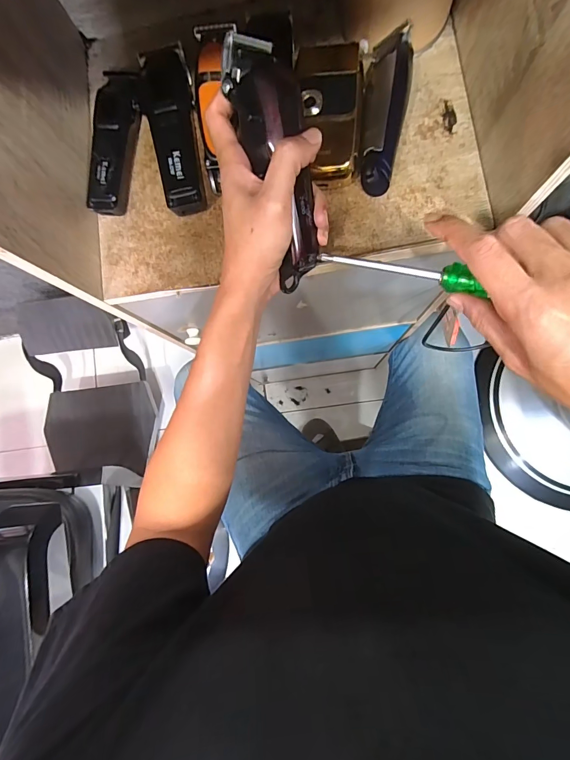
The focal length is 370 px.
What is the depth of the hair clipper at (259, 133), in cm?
29.3
